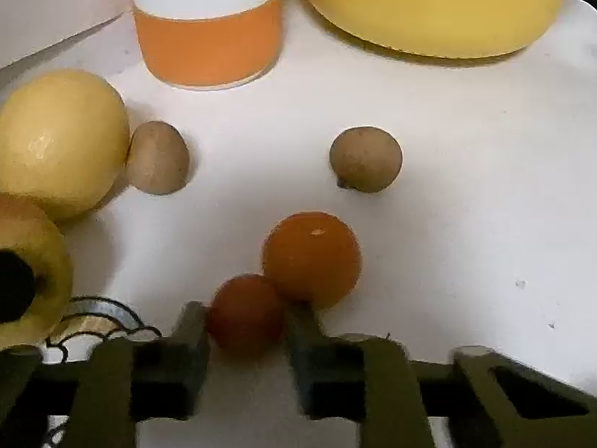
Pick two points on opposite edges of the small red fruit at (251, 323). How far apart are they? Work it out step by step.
Physical size: about 2.5 cm
Endpoints: (219, 287), (274, 348)
Size in the image = sqrt((274 - 219)^2 + (348 - 287)^2) = 82 px
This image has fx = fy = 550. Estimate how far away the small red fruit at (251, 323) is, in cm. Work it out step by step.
Distance from the camera = focal length * physical size / size in the image = 550 * 2.5 / 82 = 16.8 cm
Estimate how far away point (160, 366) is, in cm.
9.4
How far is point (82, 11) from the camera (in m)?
0.273
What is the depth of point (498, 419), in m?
0.065
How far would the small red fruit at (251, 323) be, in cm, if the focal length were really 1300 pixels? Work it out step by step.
Distance from the camera = focal length * physical size / size in the image = 1300 * 2.5 / 82 = 39.6 cm
